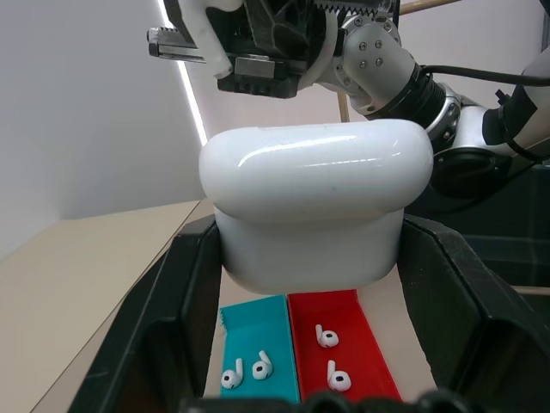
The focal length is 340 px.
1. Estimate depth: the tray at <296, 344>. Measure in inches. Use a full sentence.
In camera coordinates, the tray at <296, 344> has a depth of 10.8 in.
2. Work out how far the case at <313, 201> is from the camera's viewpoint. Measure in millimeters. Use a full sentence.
The estimated depth of the case at <313, 201> from the camera is 74 mm.
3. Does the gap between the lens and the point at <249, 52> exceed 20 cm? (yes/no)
No.
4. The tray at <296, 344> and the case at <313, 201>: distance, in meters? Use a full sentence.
Measured in 3D, the distance from the tray at <296, 344> to the case at <313, 201> is 0.231 m.
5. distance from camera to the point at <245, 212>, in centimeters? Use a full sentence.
The depth of the point at <245, 212> is 7.7 cm.
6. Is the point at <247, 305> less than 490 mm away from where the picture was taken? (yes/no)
Yes.
